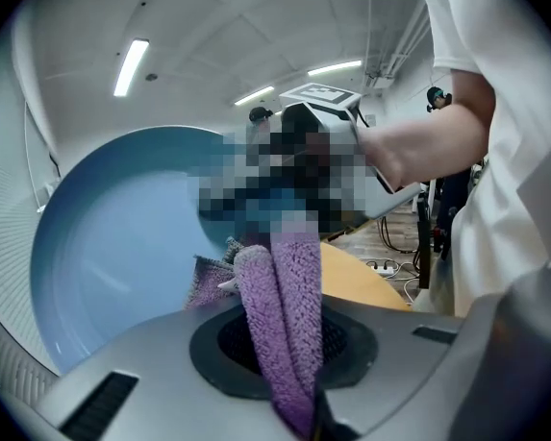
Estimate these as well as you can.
**Check whether pixel <226, 127> lies at a greater depth than pixel <391, 305>. Return JSON.**
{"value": true}

**Check: pixel <187, 94> nearer than 4 feet to camera? Return JSON.**
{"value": false}

**Is the distance from the camera to pixel <159, 112> smaller than the distance from the camera to pixel <225, 104>? Return JSON.**
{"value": true}

**What distance separates pixel <370, 292> from the camera, in feet? Return JSON.**
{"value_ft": 1.0}

**I want to know how far pixel <175, 110> is from the camera. In feet, please. Return JSON.**
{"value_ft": 9.5}

